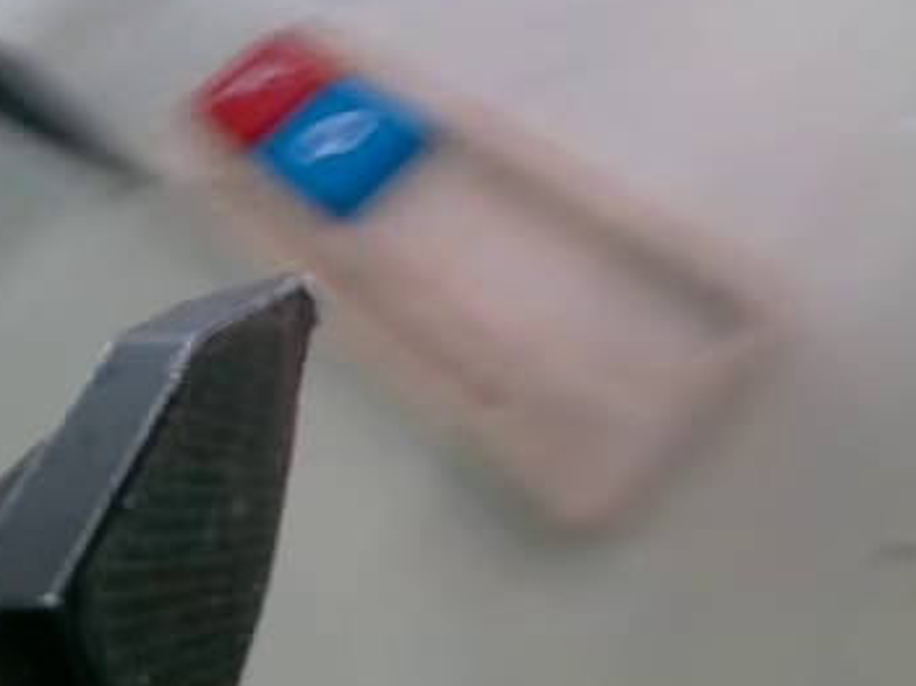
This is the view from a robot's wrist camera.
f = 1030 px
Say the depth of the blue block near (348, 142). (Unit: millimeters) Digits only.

236

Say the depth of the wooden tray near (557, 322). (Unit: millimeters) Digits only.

198

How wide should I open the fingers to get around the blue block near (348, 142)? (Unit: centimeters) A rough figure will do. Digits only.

3

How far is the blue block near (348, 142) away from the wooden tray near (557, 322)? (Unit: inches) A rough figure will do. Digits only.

3

